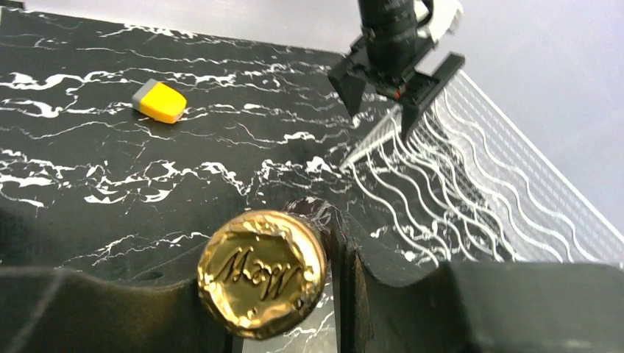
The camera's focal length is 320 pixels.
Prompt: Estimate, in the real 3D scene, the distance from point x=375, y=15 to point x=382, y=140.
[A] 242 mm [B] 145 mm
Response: A

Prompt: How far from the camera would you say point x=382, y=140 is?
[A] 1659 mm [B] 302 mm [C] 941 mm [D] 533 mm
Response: D

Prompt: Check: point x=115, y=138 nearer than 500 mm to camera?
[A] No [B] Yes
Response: B

